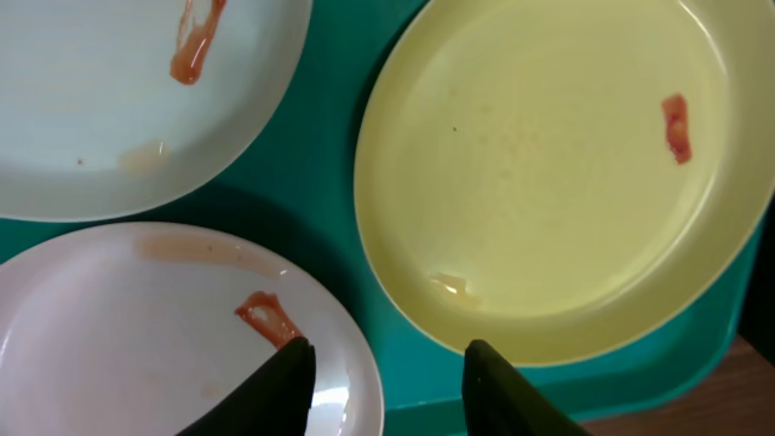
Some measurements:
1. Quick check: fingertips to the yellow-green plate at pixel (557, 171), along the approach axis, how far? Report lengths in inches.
4.0 in
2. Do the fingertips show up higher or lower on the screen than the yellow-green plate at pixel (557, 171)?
lower
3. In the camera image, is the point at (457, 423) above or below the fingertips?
below
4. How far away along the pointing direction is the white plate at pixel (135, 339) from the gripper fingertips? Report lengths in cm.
6.8 cm
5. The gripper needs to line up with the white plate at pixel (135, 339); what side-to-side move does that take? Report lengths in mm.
left by 119 mm
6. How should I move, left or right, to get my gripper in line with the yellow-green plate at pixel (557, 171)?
right
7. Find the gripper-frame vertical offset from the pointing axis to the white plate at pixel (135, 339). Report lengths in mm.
down by 59 mm
